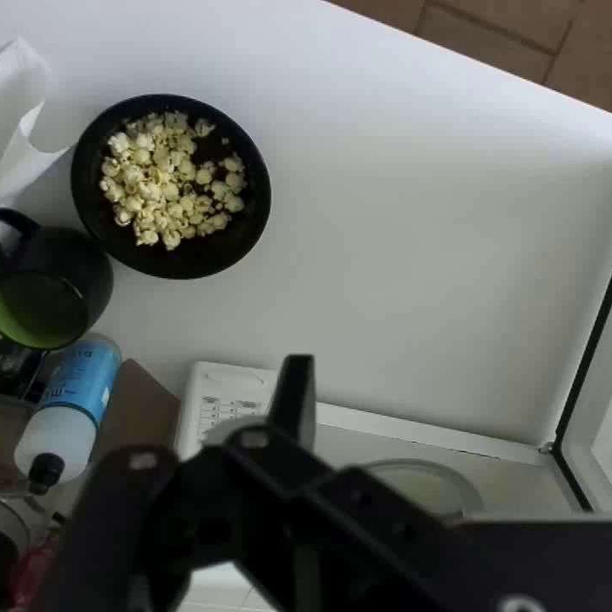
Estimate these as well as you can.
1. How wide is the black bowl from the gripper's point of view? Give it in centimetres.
18.3 cm
